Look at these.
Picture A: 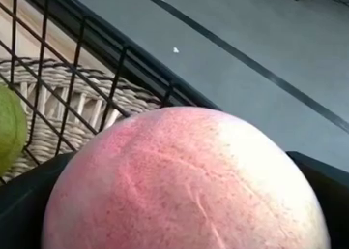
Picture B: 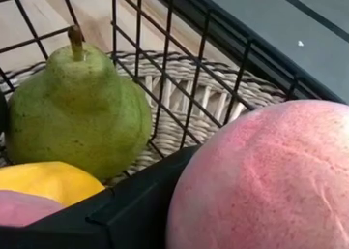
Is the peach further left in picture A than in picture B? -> yes
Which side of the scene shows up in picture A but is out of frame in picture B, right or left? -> right
